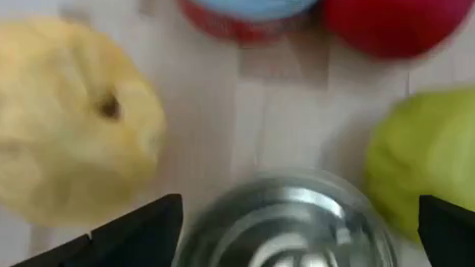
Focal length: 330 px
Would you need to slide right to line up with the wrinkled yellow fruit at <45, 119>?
no
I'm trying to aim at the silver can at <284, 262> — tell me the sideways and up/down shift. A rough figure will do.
left 1 cm / down 2 cm
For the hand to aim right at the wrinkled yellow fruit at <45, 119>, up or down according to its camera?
up
